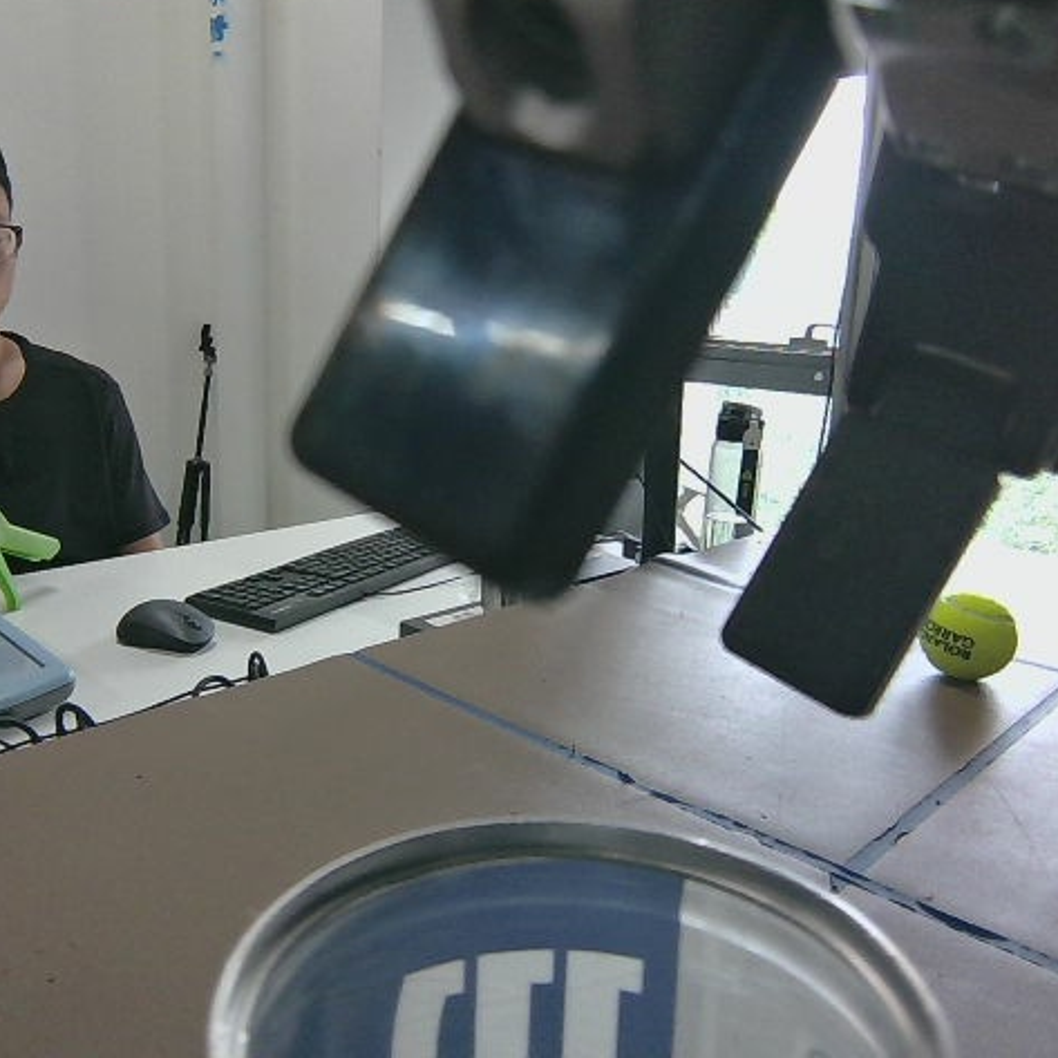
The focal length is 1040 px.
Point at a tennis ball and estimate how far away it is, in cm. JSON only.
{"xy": [971, 631], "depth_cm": 76.5}
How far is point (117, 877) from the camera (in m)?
0.501
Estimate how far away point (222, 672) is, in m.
0.992
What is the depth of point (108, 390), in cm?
141.1
